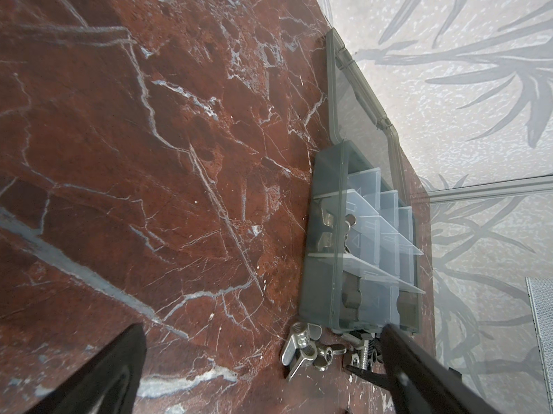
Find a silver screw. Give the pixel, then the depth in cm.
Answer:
[363, 349], 32.8 cm

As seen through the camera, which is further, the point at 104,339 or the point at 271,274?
the point at 271,274

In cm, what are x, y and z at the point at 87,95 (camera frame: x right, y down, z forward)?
(-11.3, -6.3, 13.4)

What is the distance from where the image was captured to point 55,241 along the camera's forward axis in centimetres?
11.7

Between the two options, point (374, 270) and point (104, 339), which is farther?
point (374, 270)

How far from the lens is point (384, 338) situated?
0.310ft

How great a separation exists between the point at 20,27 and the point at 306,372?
0.336 meters

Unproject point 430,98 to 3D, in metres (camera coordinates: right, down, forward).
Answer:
(0.338, -0.224, 0.532)

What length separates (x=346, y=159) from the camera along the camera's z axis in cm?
27.3

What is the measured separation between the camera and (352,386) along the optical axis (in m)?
0.323

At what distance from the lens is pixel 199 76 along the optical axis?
7.60 inches

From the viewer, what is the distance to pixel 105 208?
0.442ft

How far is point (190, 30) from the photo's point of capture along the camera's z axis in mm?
191

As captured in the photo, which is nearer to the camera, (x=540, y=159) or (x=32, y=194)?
(x=32, y=194)

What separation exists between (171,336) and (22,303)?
81 millimetres

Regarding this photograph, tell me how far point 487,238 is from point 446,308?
0.768 feet

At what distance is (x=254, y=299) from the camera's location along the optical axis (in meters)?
0.213

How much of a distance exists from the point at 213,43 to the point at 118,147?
12.8 centimetres
